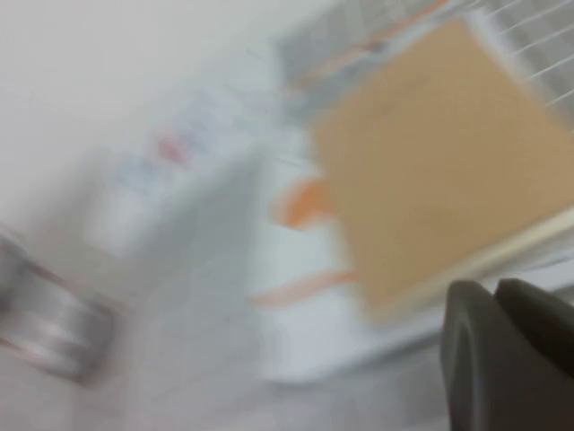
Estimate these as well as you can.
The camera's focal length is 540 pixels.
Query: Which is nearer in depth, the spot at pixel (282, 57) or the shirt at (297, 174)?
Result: not found
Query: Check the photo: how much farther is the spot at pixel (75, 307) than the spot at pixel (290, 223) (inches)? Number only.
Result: 5.5
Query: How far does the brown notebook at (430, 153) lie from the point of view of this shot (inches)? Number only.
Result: 12.3
